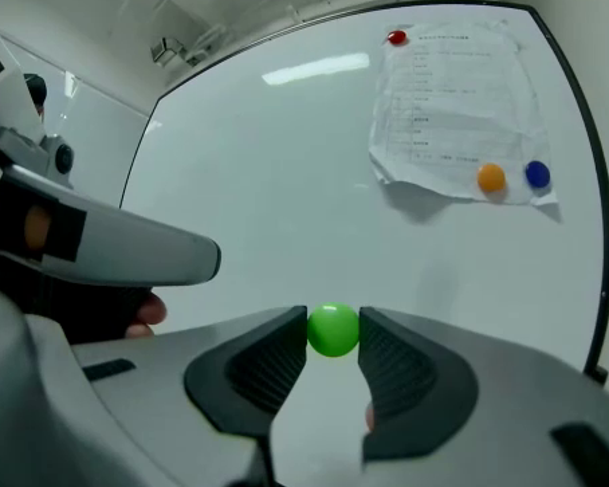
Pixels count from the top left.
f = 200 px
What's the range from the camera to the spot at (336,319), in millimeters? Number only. 120
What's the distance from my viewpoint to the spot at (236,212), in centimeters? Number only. 30.4
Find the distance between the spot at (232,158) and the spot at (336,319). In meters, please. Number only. 0.312
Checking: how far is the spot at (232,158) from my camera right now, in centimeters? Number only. 32.3
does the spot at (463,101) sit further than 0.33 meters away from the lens No
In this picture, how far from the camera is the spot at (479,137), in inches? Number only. 5.9
